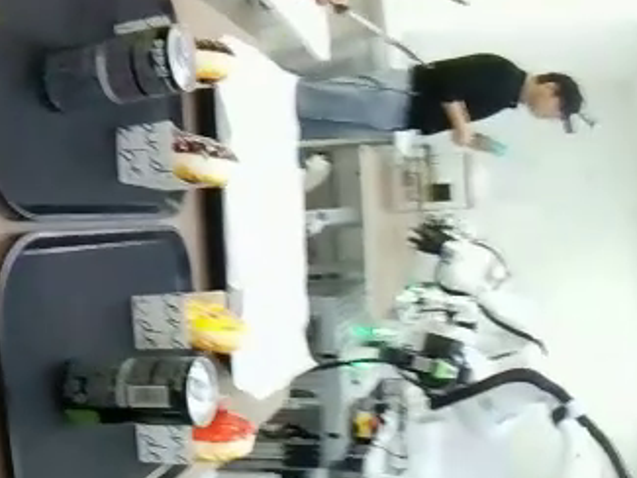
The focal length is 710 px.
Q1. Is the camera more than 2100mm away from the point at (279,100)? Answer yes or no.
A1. No

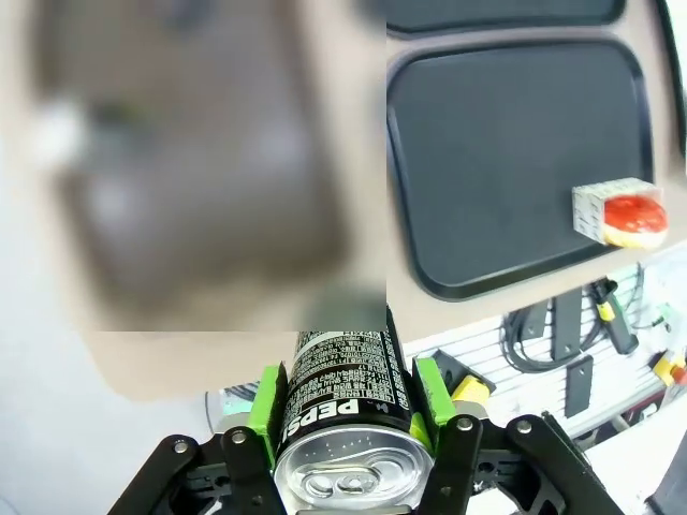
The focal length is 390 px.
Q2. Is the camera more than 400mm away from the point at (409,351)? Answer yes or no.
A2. Yes

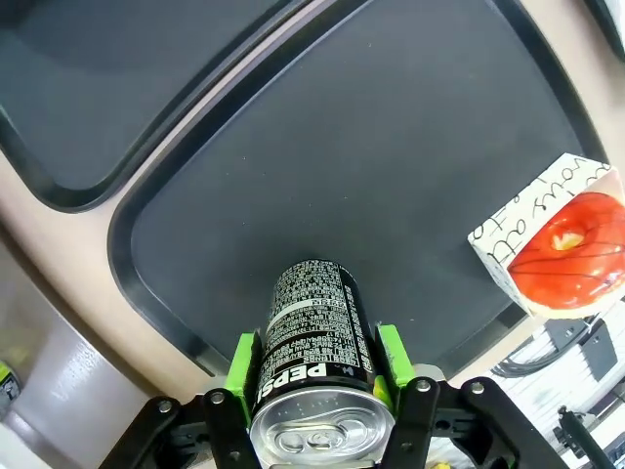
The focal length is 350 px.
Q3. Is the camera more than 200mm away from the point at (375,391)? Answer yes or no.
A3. No

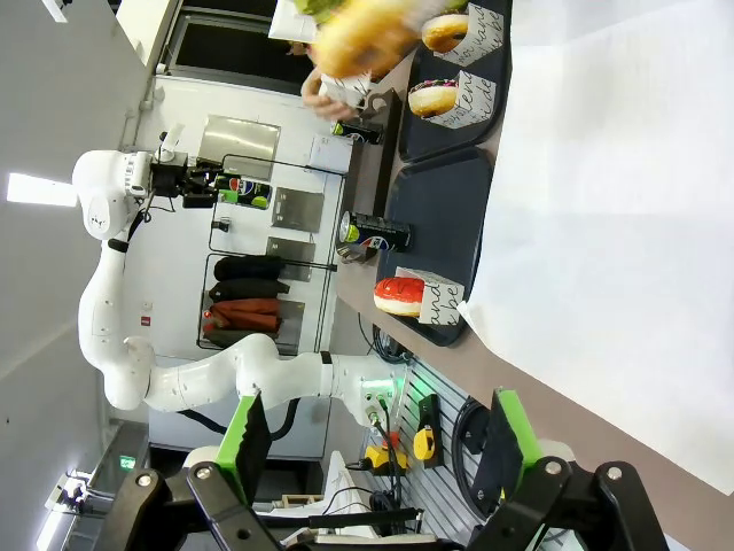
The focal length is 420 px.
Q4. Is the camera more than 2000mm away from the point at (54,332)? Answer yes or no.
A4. Yes

